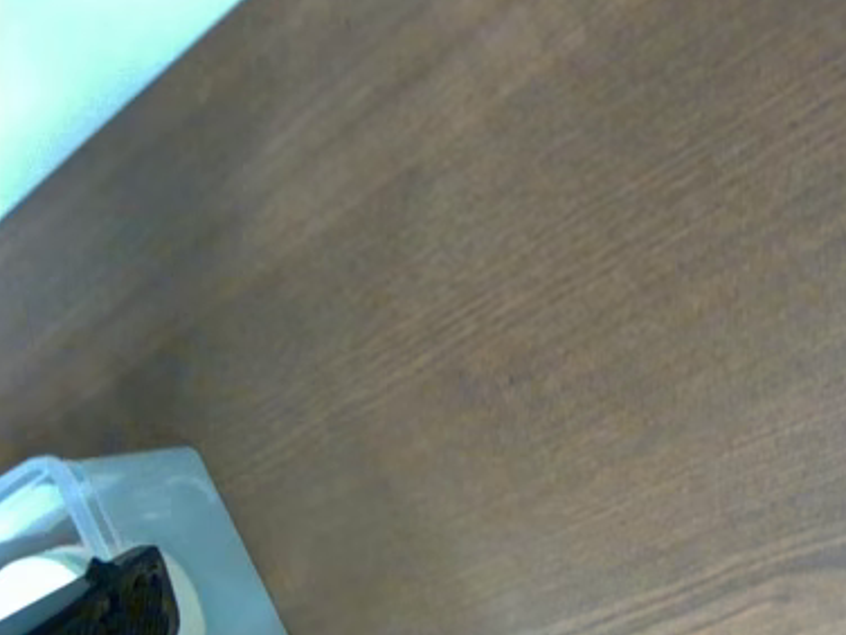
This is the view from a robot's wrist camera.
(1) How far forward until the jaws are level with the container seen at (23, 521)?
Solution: 0.259 m.
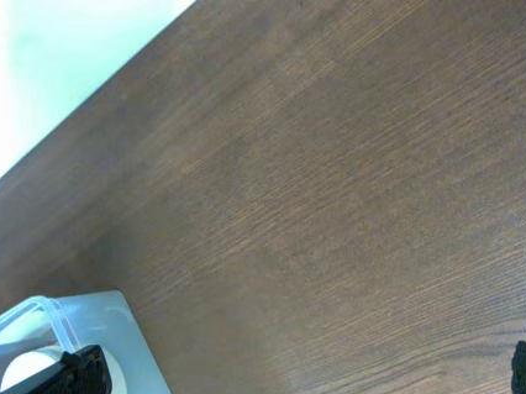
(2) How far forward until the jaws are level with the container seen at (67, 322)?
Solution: 0.214 m.
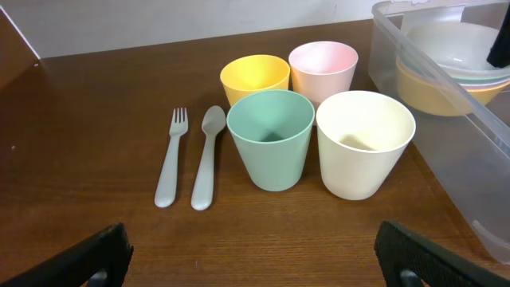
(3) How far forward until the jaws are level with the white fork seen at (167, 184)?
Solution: 0.170 m.
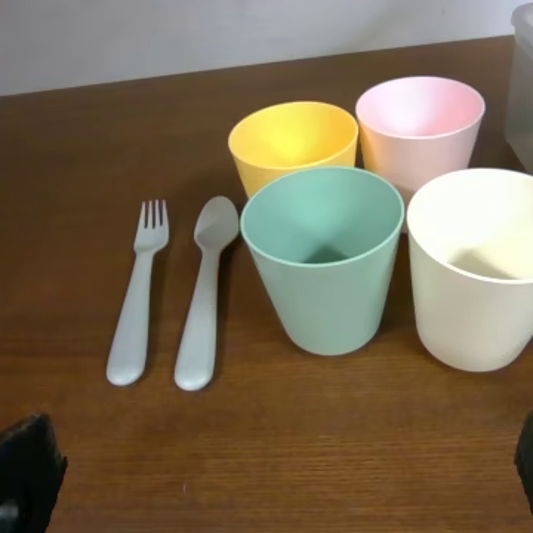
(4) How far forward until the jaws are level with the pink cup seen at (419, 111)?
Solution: 0.263 m.
